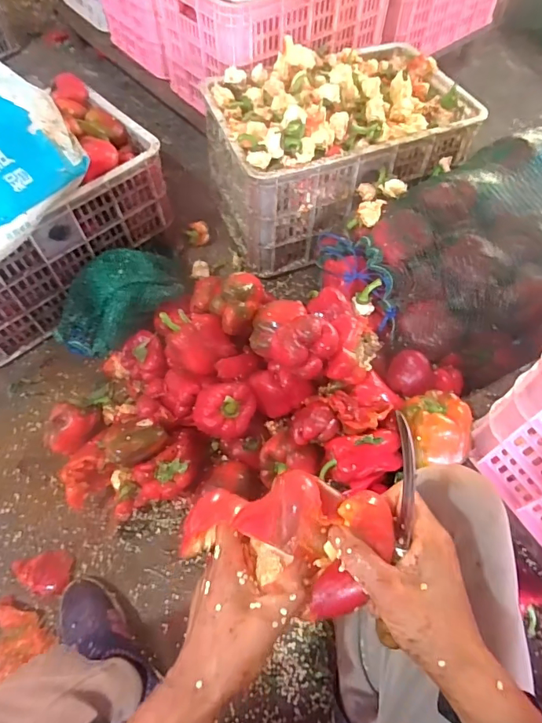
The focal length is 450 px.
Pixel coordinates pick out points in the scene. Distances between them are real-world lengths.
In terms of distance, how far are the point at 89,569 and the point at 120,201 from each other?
2.205 ft

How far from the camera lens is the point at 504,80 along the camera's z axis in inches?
58.29

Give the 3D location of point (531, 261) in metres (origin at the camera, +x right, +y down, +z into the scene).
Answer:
(0.453, -0.174, 0.788)

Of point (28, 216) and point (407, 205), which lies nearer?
point (28, 216)

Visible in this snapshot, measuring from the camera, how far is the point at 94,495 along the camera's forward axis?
806mm

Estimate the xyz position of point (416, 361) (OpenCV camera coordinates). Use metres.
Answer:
(0.243, 0.000, 0.757)

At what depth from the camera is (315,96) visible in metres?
0.875

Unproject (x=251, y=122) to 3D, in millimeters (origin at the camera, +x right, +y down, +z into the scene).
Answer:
(-36, -446, 843)

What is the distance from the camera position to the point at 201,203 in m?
1.231

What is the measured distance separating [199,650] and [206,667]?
0.011 meters

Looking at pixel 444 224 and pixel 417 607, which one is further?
pixel 444 224

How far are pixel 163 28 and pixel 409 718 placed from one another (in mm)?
1414

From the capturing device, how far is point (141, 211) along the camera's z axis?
94.8 centimetres

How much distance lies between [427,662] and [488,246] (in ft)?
2.257

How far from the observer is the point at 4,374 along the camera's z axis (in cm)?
94.9

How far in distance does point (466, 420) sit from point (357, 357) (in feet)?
0.598

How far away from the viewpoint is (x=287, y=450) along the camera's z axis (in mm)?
699

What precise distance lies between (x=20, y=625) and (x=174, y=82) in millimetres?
1272

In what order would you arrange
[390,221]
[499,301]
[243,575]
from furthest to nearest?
[390,221]
[499,301]
[243,575]

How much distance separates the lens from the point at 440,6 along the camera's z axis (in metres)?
1.239

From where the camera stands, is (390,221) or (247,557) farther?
(390,221)

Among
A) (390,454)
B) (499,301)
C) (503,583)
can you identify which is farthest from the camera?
(499,301)

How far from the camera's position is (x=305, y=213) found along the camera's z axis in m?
0.932
